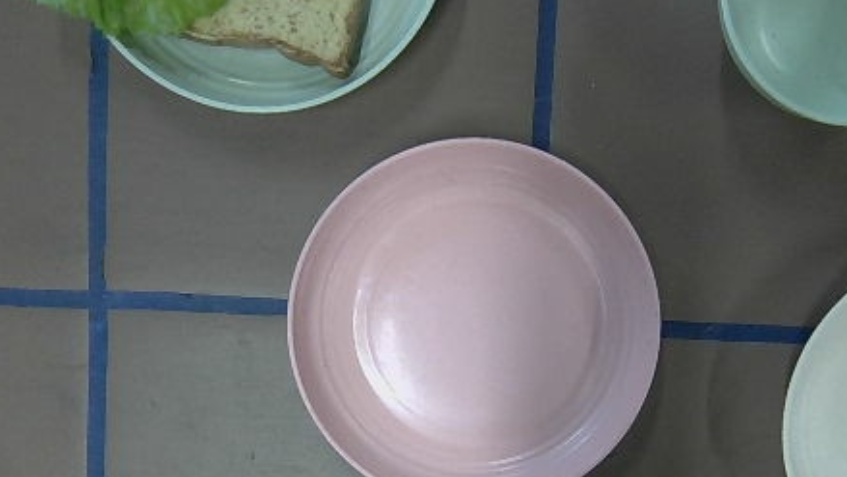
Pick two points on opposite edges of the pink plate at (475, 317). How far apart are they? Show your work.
Actual size ≈ 19.9 cm
Edge pixels: (288, 324), (658, 324)
Size in the image = 658 - 288 = 370 px
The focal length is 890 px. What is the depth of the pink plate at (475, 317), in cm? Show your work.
Distance = focal length × actual size / size in the image = 890 × 19.9 / 370 = 47.9 cm
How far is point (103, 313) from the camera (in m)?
0.50
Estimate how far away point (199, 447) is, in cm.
50.8
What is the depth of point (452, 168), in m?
0.48
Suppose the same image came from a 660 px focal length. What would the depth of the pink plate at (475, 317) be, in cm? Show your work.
Distance = focal length × actual size / size in the image = 660 × 19.9 / 370 = 35.5 cm
